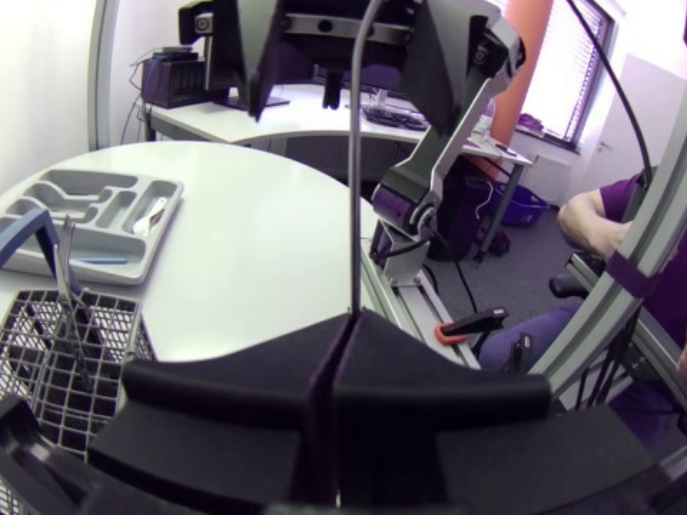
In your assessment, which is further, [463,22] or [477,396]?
[463,22]

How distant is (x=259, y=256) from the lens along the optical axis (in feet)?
1.633

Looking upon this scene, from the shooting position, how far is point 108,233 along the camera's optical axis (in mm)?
393

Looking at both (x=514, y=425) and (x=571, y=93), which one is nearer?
(x=514, y=425)

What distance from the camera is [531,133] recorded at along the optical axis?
265.3 centimetres

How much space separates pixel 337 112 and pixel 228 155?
0.871 meters

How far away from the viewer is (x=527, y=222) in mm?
2638

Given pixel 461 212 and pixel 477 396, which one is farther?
pixel 461 212

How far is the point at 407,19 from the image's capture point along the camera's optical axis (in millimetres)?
118

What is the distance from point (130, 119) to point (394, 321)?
1.479m

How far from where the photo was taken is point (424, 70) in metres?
0.110

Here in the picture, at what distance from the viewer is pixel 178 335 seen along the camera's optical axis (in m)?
0.347

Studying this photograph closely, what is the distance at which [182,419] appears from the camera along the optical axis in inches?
1.54

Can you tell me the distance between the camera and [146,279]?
15.77 inches

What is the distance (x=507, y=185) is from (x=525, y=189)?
1385 mm

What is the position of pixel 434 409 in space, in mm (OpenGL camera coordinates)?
(12, -21, -39)

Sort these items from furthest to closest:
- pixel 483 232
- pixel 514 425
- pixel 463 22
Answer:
pixel 483 232
pixel 463 22
pixel 514 425

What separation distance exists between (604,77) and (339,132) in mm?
3368

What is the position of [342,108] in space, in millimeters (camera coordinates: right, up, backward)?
(-13, 815, -1642)

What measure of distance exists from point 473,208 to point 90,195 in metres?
1.766

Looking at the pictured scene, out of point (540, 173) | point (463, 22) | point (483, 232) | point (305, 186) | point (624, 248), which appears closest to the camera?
point (463, 22)

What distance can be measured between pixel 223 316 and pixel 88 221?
319mm

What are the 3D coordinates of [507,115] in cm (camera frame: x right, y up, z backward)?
(117.1, 101.5, -195.3)
